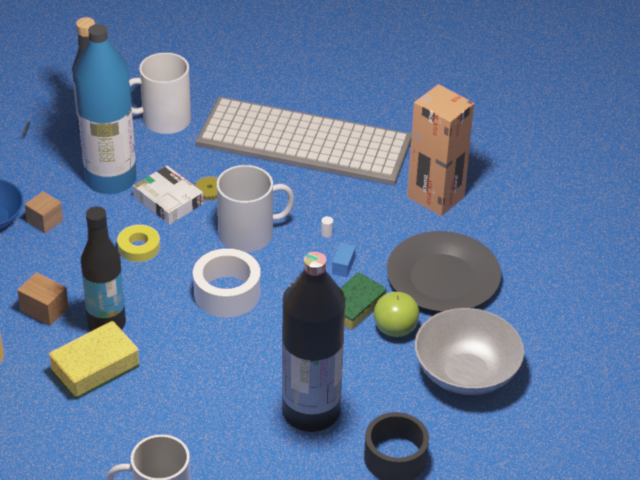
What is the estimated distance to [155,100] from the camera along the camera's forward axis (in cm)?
287.5

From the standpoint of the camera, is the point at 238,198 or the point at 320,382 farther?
the point at 238,198

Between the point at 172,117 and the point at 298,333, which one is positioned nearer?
the point at 298,333

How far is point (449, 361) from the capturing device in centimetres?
253.9

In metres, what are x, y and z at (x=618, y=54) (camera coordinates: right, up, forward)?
(0.560, 0.348, 3.117)

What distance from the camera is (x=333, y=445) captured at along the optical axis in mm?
2421

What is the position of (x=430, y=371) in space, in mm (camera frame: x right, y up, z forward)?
(164, -195, 2457)

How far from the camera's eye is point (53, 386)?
8.176 ft

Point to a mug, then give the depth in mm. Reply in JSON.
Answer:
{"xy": [248, 207], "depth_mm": 2643}

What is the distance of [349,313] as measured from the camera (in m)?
2.58

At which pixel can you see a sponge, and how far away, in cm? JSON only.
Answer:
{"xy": [94, 360], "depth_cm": 247.7}

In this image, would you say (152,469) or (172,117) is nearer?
(152,469)

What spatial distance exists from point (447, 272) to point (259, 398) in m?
0.40

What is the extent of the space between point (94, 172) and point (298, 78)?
468mm

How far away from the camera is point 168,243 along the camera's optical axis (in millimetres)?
2721

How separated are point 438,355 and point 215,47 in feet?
2.84

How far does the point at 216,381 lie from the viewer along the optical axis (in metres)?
2.51

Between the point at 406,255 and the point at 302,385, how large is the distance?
1.338ft

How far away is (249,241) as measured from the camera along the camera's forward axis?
2694mm
